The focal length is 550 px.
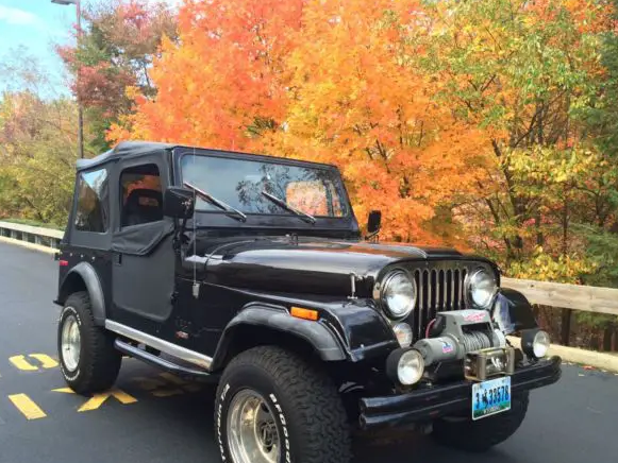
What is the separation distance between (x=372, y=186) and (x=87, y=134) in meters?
20.2

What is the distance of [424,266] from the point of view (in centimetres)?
296

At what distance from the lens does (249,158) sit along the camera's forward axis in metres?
4.02

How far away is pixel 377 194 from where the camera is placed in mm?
7631

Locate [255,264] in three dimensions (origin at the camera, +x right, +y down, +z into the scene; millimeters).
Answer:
(-299, 189, 3103)

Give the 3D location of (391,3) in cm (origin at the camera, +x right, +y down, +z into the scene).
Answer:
(129, -354, 862)

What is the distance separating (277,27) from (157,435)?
28.6 feet

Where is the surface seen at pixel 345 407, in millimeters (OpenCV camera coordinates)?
(189, 921, 2874)

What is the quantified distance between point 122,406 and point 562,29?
7.57 m

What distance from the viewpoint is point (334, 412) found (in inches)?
102

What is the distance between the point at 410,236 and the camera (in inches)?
316

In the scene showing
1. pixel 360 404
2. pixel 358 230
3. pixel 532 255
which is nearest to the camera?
pixel 360 404

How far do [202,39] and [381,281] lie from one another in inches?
377

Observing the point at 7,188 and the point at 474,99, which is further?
the point at 7,188

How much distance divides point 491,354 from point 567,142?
7.76m

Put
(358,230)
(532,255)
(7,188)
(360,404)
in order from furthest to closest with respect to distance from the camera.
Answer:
(7,188) > (532,255) > (358,230) > (360,404)

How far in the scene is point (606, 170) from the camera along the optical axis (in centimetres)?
804

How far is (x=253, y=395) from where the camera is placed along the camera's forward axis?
9.27ft

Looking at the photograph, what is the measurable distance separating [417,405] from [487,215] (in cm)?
856

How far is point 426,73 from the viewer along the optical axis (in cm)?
822

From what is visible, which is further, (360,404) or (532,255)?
(532,255)

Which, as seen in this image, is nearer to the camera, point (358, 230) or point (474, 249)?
point (358, 230)

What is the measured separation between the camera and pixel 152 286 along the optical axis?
3.77 meters
